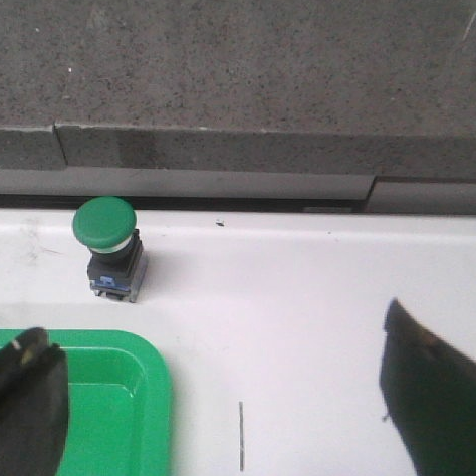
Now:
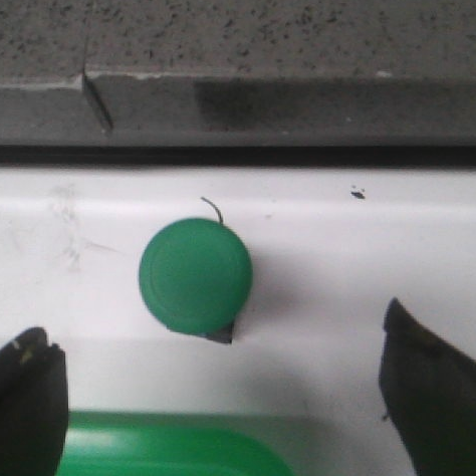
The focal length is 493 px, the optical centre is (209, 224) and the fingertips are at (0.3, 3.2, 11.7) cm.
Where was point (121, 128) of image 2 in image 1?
[71, 163]
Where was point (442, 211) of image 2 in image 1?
[271, 233]
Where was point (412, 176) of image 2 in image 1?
[253, 215]
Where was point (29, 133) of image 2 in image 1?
[19, 164]
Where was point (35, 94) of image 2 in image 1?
[27, 134]
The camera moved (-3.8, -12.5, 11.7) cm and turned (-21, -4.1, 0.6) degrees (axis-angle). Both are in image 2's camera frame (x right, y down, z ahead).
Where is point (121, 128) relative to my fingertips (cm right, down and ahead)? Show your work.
Same point in image 1: (71, 163)
Lens distortion: small
Corrected for the turn = (71, 163) rotated by (21, 4.1, -0.6) degrees = (93, -34)
Parallax in y = -34 - 128 = -162 px
Pixels from centre = -34 - 224 = -258 px
Depth = (focal length * move down - pixels from centre * move ahead) / parallax = (493 * (-12.5) - (-258) * 11.7) / (-162) = (-6162.5 - (-3018.6)) / (-162) = -3143.9 / (-162) = 19.4 cm
Right of the camera = (x - centre x) * depth / focal length = (121 - 209) * 19.4 / 493 = -3.5 cm
Down from the camera = (y - centre y) * depth / focal length = (128 - 224) * 19.4 / 493 = -3.8 cm
Offset = (right, down, depth) - fingertips = (-3.5, -3.8, 19.4) - (0.3, 3.2, 11.7) = (-3.8, -7.0, 7.7) cm
Would the fingertips close on that exact spot? no
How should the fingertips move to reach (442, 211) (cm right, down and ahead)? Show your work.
Same point in image 1: (271, 233)
Lens distortion: small
Corrected for the turn = (271, 233) rotated by (21, 4.1, -0.6) degrees = (312, 43)
Parallax in y = 43 - 211 = -168 px
Pixels from centre = 43 - 224 = -181 px
Depth = (focal length * move down - pixels from centre * move ahead) / parallax = (493 * (-12.5) - (-181) * 11.7) / (-168) = (-6162.5 - (-2117.7)) / (-168) = -4044.8 / (-168) = 24.1 cm
Right of the camera = (x - centre x) * depth / focal length = (442 - 209) * 24.1 / 493 = 11.4 cm
Down from the camera = (y - centre y) * depth / focal length = (211 - 224) * 24.1 / 493 = -0.6 cm
Offset = (right, down, depth) - fingertips = (11.4, -0.6, 24.1) - (0.3, 3.2, 11.7) = (11.1, -3.8, 12.4) cm
Would the fingertips close on that exact spot? no
